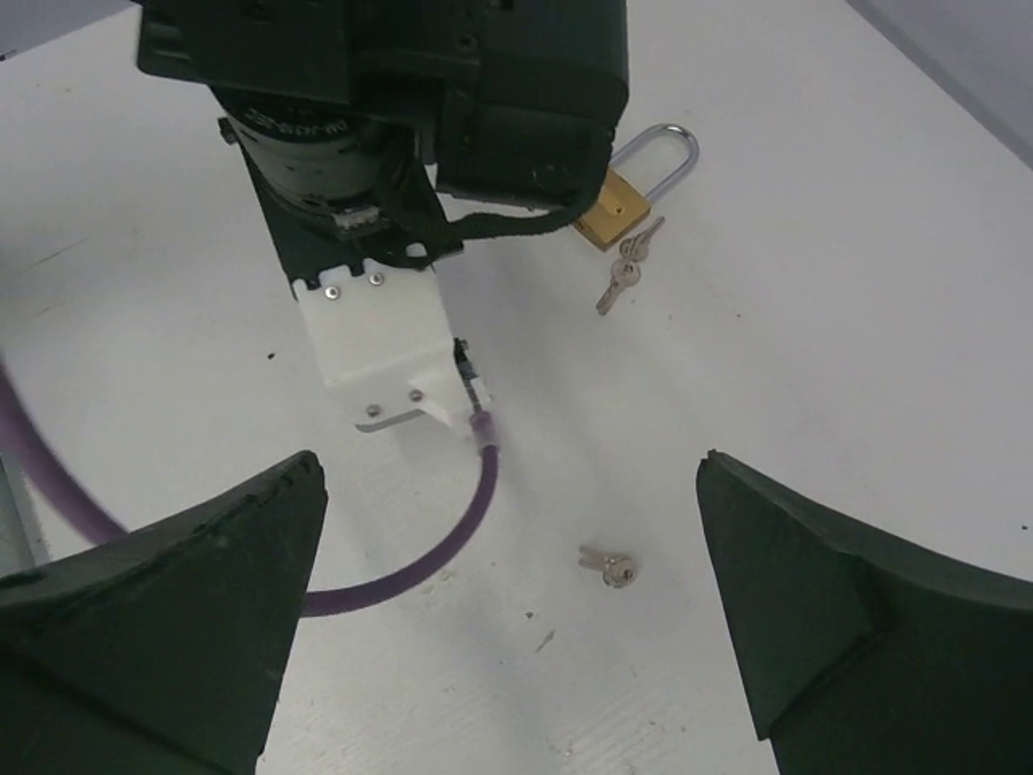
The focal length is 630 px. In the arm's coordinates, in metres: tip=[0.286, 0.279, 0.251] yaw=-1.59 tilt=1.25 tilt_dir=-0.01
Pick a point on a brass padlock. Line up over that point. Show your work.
Brass padlock: pixel (622, 209)
Going straight down, the gripper lands at: (528, 565)
Offset right in the image ≈ 0.066 m
Offset up in the image ≈ 0.234 m
Image right, in the arm's axes = (cos(yaw), sin(yaw)) = (cos(-1.59), sin(-1.59)) = (-0.019, -1.000)
Image up, in the arm's axes = (-sin(yaw), cos(yaw)) = (1.000, -0.019)
Move = offset right × image right + offset up × image up = 0.066 × (-0.019, -1.000) + 0.234 × (1.000, -0.019) = (0.233, -0.070) m
Target = tip + move = (0.286, 0.279) + (0.233, -0.070) = (0.519, 0.209) m
Length of the move = √(0.233² + (-0.070)²) = 0.243 m
Lined up before moving (within 0.02 m)? 0.243 ≥ 0.02, so no
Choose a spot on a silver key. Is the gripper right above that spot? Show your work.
Silver key: pixel (625, 273)
Going straight down, the gripper lands at: (528, 565)
Offset right in the image ≈ 0.066 m
Offset up in the image ≈ 0.190 m
Image right, in the arm's axes = (cos(yaw), sin(yaw)) = (cos(-1.59), sin(-1.59)) = (-0.019, -1.000)
Image up, in the arm's axes = (-sin(yaw), cos(yaw)) = (1.000, -0.019)
Move = offset right × image right + offset up × image up = 0.066 × (-0.019, -1.000) + 0.190 × (1.000, -0.019) = (0.189, -0.070) m
Target = tip + move = (0.286, 0.279) + (0.189, -0.070) = (0.475, 0.209) m
Length of the move = √(0.189² + (-0.070)²) = 0.202 m
Lined up (within 0.02 m)? 0.202 ≥ 0.02, so no
